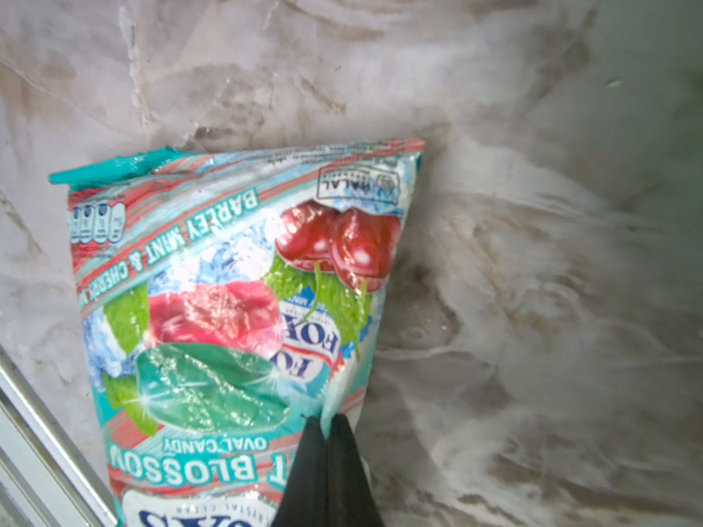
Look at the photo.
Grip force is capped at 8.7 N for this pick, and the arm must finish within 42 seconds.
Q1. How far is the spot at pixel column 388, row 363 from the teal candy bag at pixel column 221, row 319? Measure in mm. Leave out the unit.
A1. 64

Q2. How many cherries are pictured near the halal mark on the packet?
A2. There are two cherries pictured there.

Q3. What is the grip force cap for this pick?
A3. The grip force cap is 8.7 N.

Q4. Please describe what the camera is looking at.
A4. A Fox's sweet packet with colourful fruit and leaf artwork lies upside down on a marbled grey and brown surface. The dark tip of the gripper reaches in from the bottom edge over the packet. A pale metallic strip runs along the lower left corner.

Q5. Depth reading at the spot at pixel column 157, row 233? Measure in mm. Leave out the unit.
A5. 82

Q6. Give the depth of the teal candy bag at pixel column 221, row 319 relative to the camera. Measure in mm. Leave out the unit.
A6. 82

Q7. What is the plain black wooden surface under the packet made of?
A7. It's not black wood; it's a greyish-brown marbled surface.

